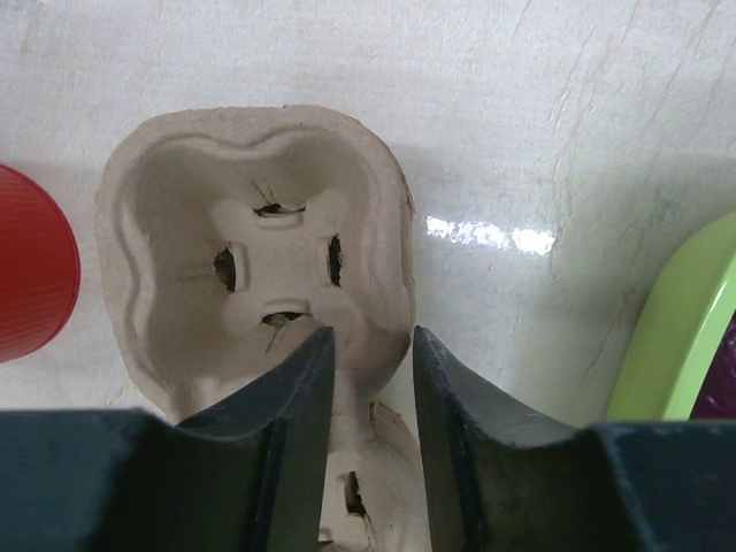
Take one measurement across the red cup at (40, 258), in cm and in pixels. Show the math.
Actual size ≈ 8.2 cm
Endpoints: (40, 188), (40, 347)
Apparent size = 347 − 188 = 159 px
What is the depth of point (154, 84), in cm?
21.8
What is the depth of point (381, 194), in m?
0.149
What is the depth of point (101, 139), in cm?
22.3
